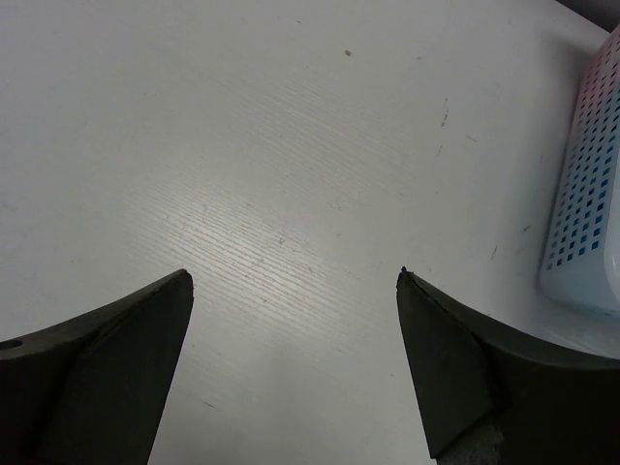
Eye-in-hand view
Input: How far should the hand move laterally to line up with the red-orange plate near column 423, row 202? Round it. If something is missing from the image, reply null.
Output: null
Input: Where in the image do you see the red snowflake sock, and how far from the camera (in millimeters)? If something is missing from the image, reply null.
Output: null
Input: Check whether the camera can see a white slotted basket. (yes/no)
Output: yes
